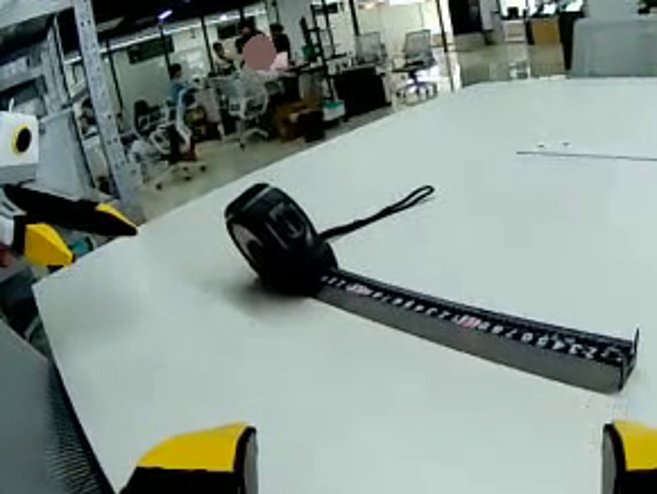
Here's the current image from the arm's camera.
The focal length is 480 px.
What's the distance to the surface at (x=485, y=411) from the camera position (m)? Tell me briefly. Roughly 0.228 metres.
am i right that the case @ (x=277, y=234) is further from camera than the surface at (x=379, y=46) Nope
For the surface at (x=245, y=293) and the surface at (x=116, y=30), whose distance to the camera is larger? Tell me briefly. I think the surface at (x=116, y=30).
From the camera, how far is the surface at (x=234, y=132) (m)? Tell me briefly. The camera is 5.181 metres from the surface at (x=234, y=132).
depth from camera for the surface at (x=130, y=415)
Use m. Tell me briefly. That's 0.300 metres.
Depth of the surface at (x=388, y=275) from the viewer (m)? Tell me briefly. 0.389 metres or so.
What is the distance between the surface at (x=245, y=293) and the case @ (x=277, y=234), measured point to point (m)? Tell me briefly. Looks like 0.080 metres.
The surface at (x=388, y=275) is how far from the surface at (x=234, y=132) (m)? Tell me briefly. ~5.082 metres
